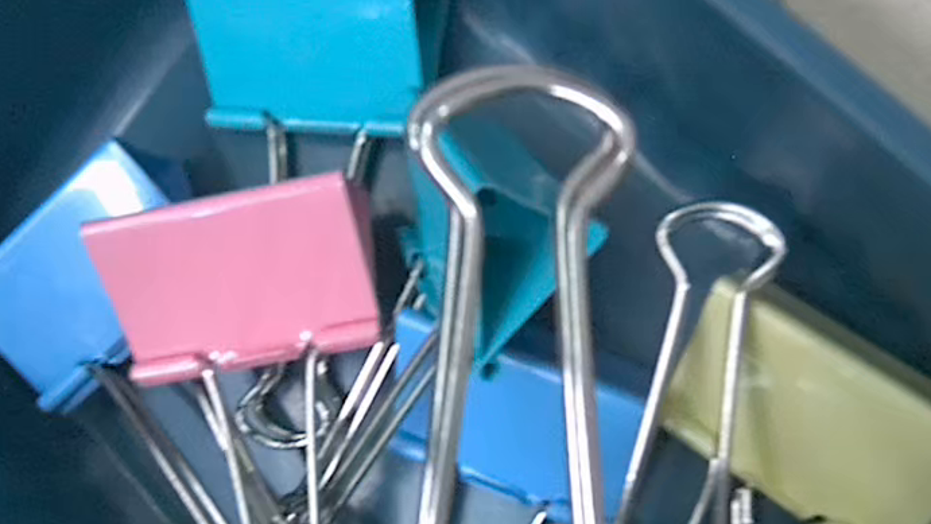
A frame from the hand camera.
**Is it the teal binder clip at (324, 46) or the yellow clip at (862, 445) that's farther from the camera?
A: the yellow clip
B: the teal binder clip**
B

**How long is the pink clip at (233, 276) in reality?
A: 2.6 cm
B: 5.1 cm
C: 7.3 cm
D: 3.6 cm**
B

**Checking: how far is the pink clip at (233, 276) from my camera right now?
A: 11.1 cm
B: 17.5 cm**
B

